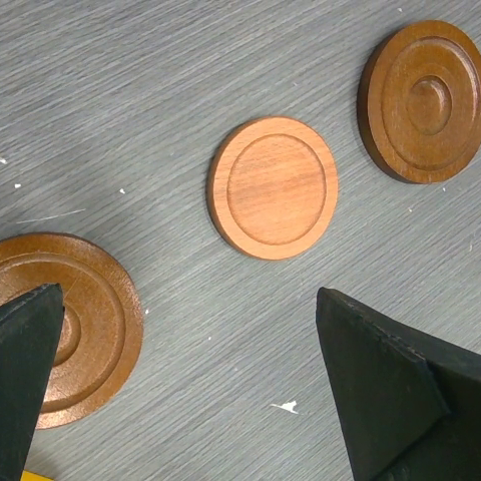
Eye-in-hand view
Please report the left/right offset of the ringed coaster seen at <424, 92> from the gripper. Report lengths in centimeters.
16.1 to the right
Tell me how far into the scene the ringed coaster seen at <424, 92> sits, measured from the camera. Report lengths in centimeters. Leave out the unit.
29.7
